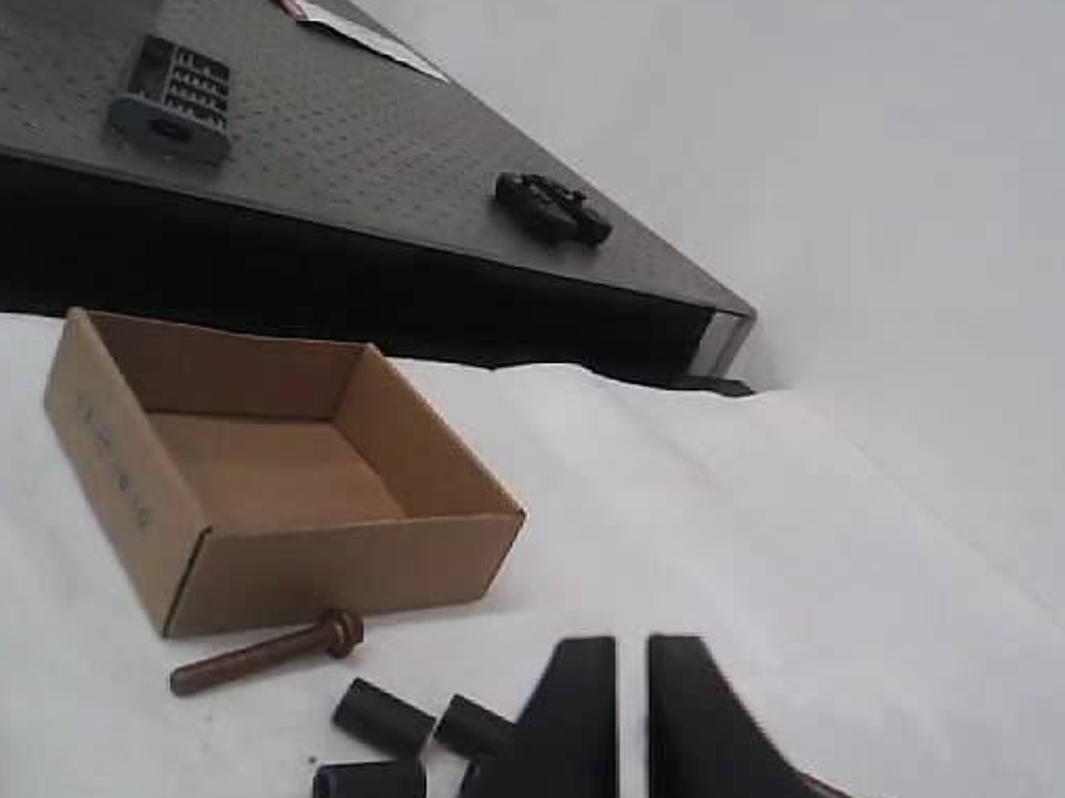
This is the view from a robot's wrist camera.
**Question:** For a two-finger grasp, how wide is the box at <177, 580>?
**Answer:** 18.2 cm

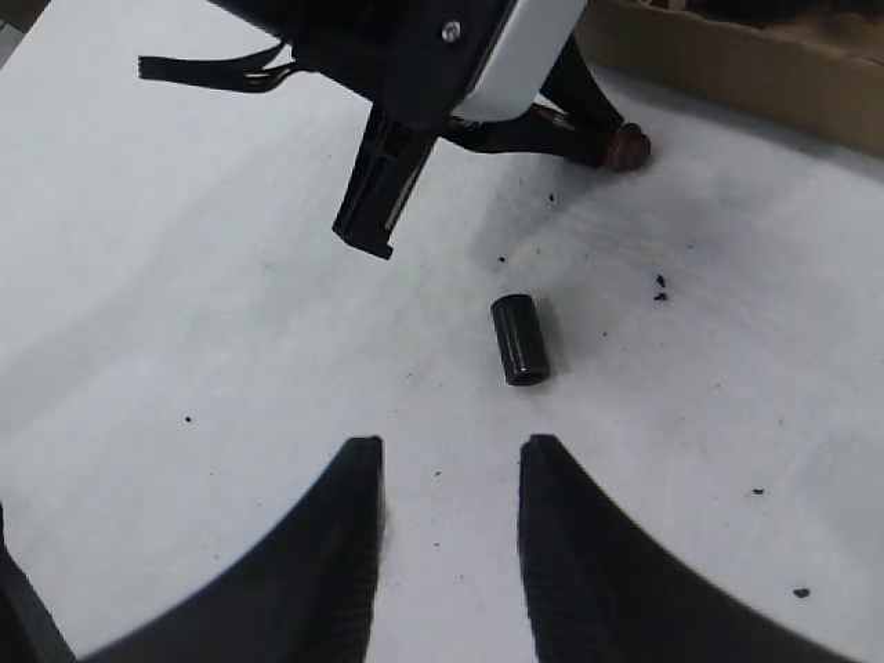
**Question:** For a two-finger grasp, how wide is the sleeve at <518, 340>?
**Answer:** 1.8 cm

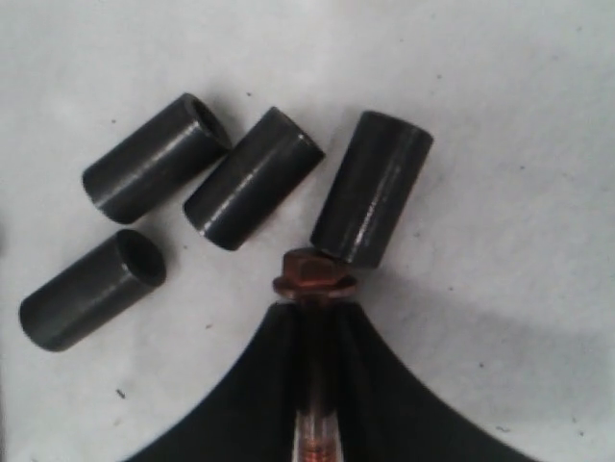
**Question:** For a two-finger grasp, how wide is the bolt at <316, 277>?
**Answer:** 1.2 cm

